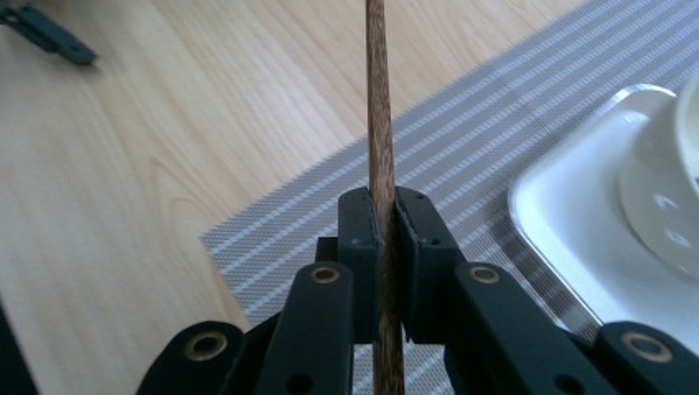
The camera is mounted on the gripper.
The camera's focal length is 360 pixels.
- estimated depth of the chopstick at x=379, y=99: 12.4 cm
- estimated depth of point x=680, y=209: 16.1 cm
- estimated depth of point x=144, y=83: 23.1 cm
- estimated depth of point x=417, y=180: 21.9 cm
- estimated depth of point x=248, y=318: 18.9 cm
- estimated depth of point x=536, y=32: 26.2 cm
